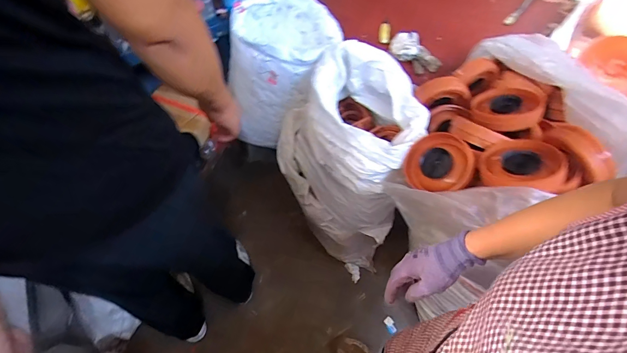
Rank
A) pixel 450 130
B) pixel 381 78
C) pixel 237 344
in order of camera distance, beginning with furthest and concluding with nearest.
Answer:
1. pixel 237 344
2. pixel 381 78
3. pixel 450 130

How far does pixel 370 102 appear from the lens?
3.201 ft

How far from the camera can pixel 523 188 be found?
572 mm

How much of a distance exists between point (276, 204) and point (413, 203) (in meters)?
0.734

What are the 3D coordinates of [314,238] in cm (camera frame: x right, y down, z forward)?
(0.2, 24.6, 129.9)

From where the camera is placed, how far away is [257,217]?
133.1 cm

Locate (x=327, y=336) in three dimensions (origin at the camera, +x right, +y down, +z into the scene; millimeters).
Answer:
(48, 546, 1120)

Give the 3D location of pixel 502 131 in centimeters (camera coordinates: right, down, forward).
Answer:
(41.3, -9.9, 71.6)

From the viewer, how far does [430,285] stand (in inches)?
18.56

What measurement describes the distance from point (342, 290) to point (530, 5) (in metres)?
1.028

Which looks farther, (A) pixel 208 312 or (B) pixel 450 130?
(A) pixel 208 312

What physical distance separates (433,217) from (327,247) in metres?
0.583

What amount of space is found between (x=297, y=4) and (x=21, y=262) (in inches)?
38.67

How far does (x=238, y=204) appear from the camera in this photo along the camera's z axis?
4.368 ft

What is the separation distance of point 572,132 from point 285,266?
0.949 metres

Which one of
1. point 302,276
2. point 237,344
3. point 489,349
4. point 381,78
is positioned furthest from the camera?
point 302,276

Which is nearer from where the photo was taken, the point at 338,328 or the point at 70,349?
the point at 70,349

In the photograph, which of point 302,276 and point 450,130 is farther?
point 302,276

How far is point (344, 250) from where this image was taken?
1197mm

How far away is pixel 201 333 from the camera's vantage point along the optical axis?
3.483 feet

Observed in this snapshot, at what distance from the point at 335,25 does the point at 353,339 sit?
101.2 cm

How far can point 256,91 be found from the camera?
42.82 inches

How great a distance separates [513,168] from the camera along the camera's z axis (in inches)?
24.86
